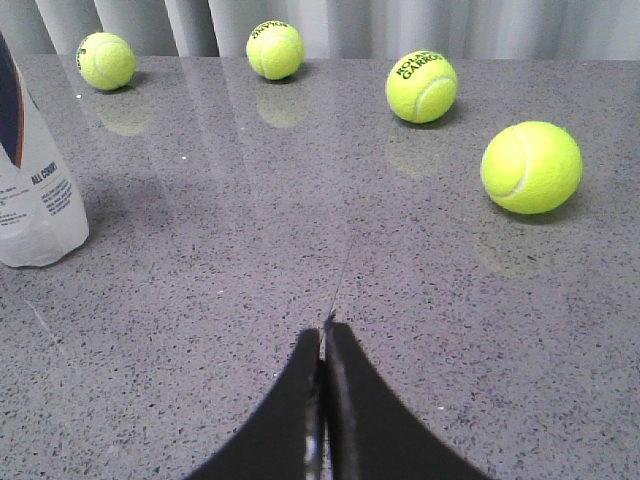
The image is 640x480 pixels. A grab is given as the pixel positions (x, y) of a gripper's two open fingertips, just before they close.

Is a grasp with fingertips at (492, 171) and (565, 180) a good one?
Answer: No

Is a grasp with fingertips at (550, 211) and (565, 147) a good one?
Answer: Yes

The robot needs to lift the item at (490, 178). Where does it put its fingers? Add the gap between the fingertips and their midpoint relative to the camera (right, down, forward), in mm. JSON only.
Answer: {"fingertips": [[469, 174], [594, 165]], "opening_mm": 85, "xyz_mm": [146, -42, 348]}

